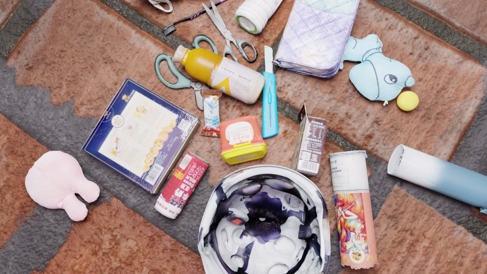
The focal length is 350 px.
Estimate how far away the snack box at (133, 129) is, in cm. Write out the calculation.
Opposite edges: (164, 98), (118, 173)
True size ≈ 18.5 cm
Size in the image = √((164 - 118)² + (173 - 98)²) = 88 px
Distance = focal length × true size / size in the image = 350 × 18.5 / 88 = 73.6 cm
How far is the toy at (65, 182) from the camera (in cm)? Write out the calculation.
Opposite edges: (33, 163), (93, 201)
True size ≈ 14.8 cm
Size in the image = √((93 - 33)² + (201 - 163)²) = 71 px
Distance = focal length × true size / size in the image = 350 × 14.8 / 71 = 73.0 cm
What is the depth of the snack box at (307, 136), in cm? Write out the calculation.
Opposite edges: (305, 103), (294, 169)
True size ≈ 12.9 cm
Size in the image = √((305 - 294)² + (169 - 103)²) = 67 px
Distance = focal length × true size / size in the image = 350 × 12.9 / 67 = 67.4 cm
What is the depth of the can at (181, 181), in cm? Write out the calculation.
Opposite edges: (199, 156), (163, 215)
True size ≈ 14.0 cm
Size in the image = √((199 - 163)² + (215 - 156)²) = 69 px
Distance = focal length × true size / size in the image = 350 × 14.0 / 69 = 71.0 cm
